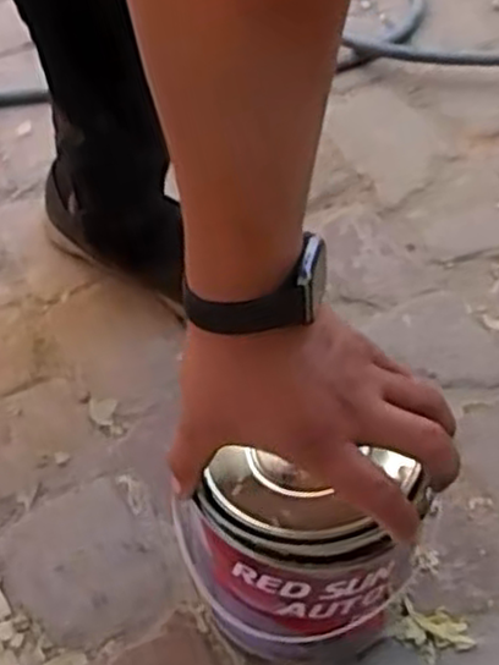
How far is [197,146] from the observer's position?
37.2cm

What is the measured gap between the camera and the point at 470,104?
999mm

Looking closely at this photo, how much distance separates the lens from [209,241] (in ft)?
1.330

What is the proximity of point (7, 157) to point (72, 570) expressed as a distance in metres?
0.494

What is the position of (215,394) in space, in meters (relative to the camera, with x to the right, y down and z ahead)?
(-0.019, 0.034, 0.468)

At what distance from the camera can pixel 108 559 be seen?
66.2cm

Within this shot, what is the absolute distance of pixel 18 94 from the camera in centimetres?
101.0

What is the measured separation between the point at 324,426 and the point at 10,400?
14.96 inches

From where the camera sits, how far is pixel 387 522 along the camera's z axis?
468 millimetres

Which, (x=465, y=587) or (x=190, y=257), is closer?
(x=190, y=257)

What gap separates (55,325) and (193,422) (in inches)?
14.25

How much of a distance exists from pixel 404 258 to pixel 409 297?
1.98 inches

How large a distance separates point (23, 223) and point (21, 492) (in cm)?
30.4

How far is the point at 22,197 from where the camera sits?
2.924 ft

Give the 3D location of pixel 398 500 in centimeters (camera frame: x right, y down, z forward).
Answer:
(7.9, 9.1, 46.6)

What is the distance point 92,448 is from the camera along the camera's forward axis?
0.719 m

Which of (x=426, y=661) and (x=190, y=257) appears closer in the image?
(x=190, y=257)

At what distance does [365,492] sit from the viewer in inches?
18.17

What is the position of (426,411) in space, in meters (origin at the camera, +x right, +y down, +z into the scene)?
(0.096, 0.044, 0.481)
